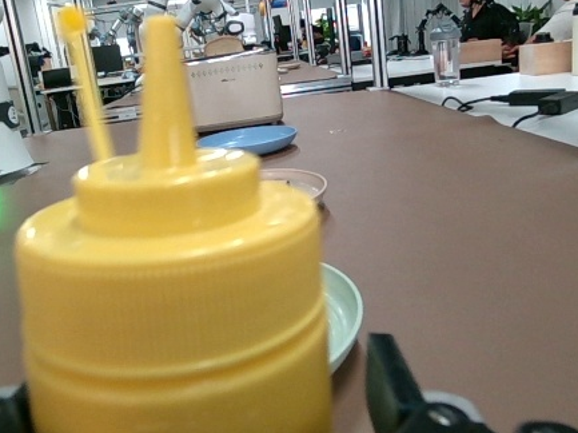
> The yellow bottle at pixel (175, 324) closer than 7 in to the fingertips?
Yes
